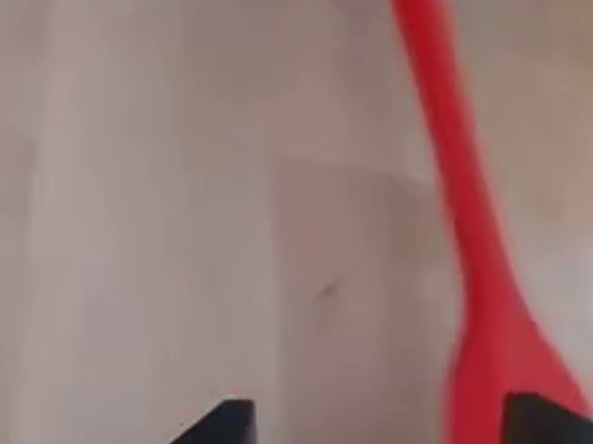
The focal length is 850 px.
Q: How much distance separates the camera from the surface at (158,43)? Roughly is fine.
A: Estimated at 17 cm.
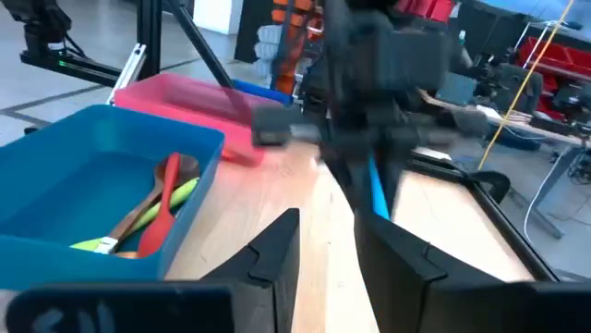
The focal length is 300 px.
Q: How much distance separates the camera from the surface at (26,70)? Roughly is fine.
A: Estimated at 258 cm.
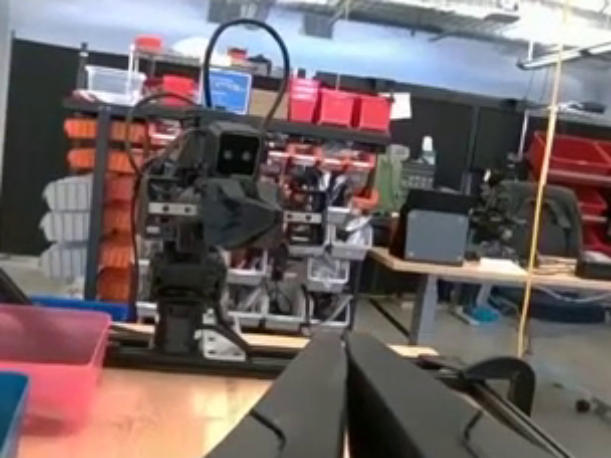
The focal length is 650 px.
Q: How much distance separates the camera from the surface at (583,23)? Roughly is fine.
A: Estimated at 537 cm.
